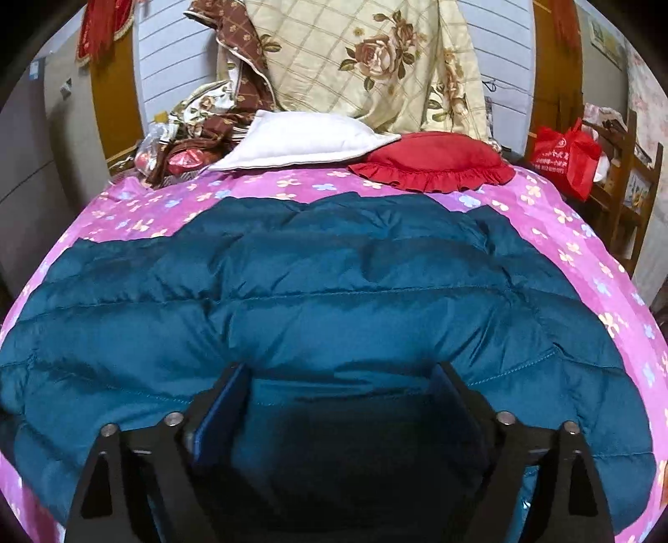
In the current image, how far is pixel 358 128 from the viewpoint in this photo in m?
0.529

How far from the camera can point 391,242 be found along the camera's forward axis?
0.473ft

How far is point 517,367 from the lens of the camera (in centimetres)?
10.3

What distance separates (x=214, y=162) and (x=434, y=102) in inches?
29.96

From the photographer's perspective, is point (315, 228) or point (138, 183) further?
point (138, 183)

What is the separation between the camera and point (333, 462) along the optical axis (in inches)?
3.31

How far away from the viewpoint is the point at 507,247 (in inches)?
6.83

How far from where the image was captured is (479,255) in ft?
0.480

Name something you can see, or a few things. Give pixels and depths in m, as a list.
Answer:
- red frilled cushion (434,161): 0.430 m
- white pillow (300,138): 0.507 m

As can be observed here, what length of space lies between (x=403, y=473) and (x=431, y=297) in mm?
79

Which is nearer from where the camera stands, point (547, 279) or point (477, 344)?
point (477, 344)

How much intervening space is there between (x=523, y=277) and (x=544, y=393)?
86 millimetres

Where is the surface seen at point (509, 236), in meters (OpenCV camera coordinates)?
(0.150, -0.052, 0.182)

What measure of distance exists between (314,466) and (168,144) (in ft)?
3.162

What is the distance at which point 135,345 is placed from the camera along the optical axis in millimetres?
99

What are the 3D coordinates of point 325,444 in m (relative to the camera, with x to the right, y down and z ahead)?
(-0.004, 0.059, 0.090)

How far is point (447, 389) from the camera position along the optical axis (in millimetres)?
89

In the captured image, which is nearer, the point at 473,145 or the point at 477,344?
the point at 477,344
